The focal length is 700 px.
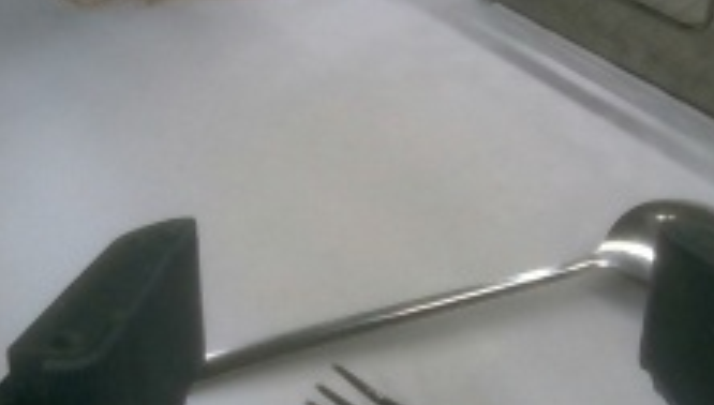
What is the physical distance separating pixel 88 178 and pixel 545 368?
0.19 m

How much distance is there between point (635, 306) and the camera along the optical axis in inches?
7.95

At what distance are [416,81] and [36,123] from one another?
0.16 m

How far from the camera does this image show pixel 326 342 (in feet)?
0.68

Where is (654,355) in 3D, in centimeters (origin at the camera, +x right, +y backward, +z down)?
(4.1, -9.6, 2.1)

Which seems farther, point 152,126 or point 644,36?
point 152,126

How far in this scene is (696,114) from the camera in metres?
0.25

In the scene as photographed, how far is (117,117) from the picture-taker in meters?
0.30

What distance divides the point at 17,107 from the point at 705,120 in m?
0.28

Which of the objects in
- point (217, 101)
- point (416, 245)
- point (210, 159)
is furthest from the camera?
point (217, 101)

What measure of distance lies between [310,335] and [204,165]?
94mm

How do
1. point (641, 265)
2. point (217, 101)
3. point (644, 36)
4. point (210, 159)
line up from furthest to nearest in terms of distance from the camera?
point (217, 101), point (210, 159), point (644, 36), point (641, 265)

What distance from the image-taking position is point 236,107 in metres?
0.29

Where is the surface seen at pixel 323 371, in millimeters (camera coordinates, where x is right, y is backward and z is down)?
(-10, -202, 49)

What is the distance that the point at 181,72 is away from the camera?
1.028 ft

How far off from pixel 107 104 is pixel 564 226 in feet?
0.65

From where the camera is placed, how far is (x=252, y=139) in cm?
27.6

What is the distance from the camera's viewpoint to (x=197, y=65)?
31.5 cm

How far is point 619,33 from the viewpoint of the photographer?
0.26 metres

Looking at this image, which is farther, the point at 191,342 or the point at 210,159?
the point at 210,159

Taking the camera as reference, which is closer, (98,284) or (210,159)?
(98,284)

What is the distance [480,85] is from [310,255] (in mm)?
102

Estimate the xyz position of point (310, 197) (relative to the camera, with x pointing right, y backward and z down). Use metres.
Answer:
(-0.017, -0.250, -0.002)
